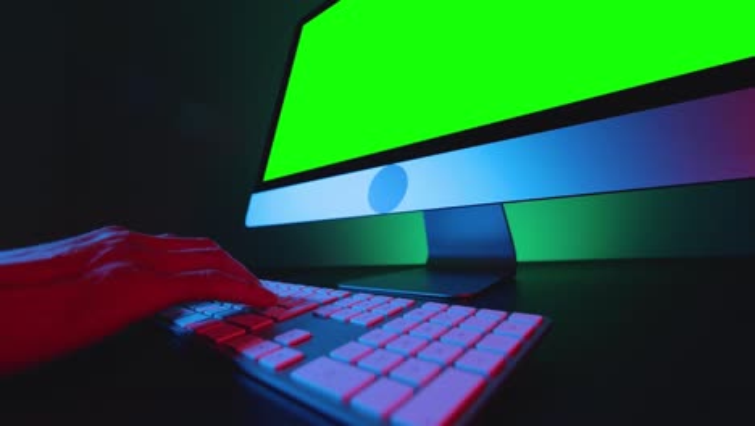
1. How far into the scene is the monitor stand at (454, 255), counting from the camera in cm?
40.5 cm
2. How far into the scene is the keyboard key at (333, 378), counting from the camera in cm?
16.6 cm
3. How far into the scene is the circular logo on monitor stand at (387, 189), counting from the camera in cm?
36.6 cm
